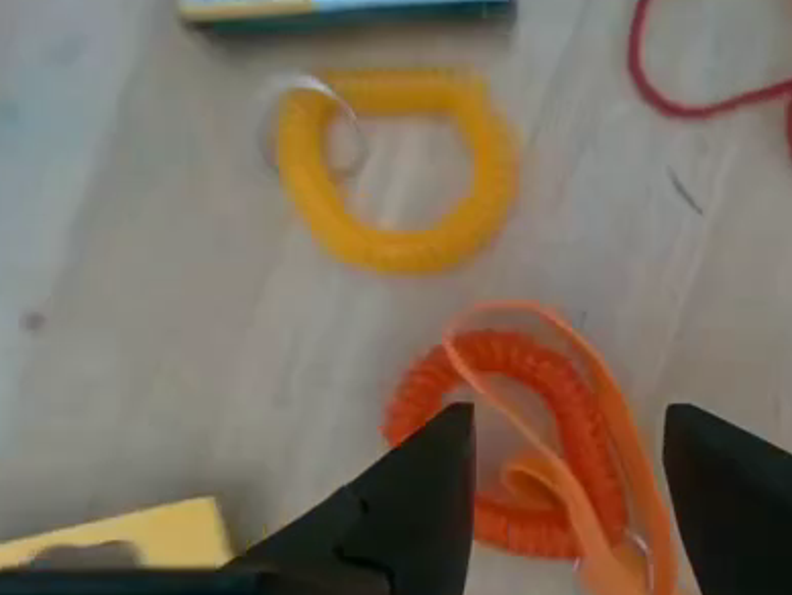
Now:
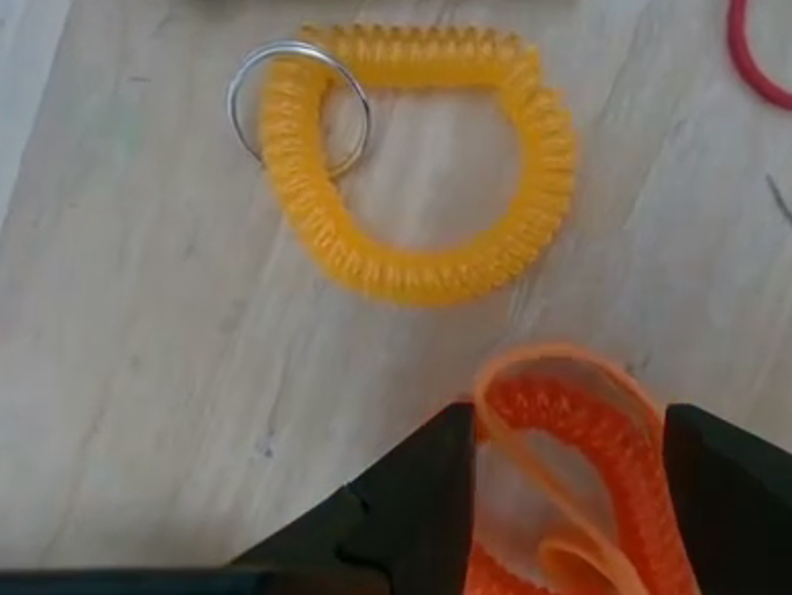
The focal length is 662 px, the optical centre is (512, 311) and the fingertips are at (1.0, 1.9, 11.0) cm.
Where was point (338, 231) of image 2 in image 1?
[336, 220]
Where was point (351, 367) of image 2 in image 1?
[348, 329]
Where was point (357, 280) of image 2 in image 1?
[351, 257]
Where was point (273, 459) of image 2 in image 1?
[286, 411]
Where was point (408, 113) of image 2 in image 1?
[388, 132]
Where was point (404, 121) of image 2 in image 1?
[385, 138]
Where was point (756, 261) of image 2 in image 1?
[664, 234]
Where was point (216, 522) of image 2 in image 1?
[241, 467]
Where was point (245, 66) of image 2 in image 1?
[266, 101]
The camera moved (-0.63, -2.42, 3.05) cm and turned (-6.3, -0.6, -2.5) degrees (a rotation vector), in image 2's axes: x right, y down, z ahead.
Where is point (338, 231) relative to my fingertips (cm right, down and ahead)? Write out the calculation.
Match in image 1: (336, 220)
Lens distortion: small
With the camera's turn undone = (336, 220) rotated by (6.3, 0.6, 2.5) degrees = (345, 137)
Shift in y = 137 - 231 = -94 px
Pixels from centre = 137 - 311 = -174 px
Depth = (focal length * move down - pixels from centre * move ahead) / shift = (662 * (-2.42) - (-174) * 3.05) / (-94) = (-1602.04 - (-530.7)) / (-94) = -1071.34 / (-94) = 11.4 cm
Right of the camera = (x - centre x) * depth / focal length = (338 - 512) * 11.4 / 662 = -3.0 cm
Down from the camera = (y - centre y) * depth / focal length = (231 - 311) * 11.4 / 662 = -1.4 cm
From the fingertips = (right, down, depth) - fingertips = (-3.0, -1.4, 11.4) - (1.0, 1.9, 11.0) = (-4.0, -3.3, 0.4) cm
Between the fingers? no
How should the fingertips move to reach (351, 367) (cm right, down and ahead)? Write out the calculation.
Match in image 1: (348, 329)
Lens distortion: small
With the camera's turn undone = (348, 329) rotated by (6.3, 0.6, 2.5) degrees = (356, 249)
Shift in y = 249 - 367 = -118 px
Pixels from centre = 249 - 311 = -62 px
Depth = (focal length * move down - pixels from centre * move ahead) / shift = (662 * (-2.42) - (-62) * 3.05) / (-118) = (-1602.04 - (-189.1)) / (-118) = -1412.94 / (-118) = 12.0 cm
Right of the camera = (x - centre x) * depth / focal length = (351 - 512) * 12.0 / 662 = -2.9 cm
Down from the camera = (y - centre y) * depth / focal length = (367 - 311) * 12.0 / 662 = 1.0 cm
From the fingertips = (right, down, depth) - fingertips = (-2.9, 1.0, 12.0) - (1.0, 1.9, 11.0) = (-3.9, -0.9, 1.0) cm
Between the fingers? maybe
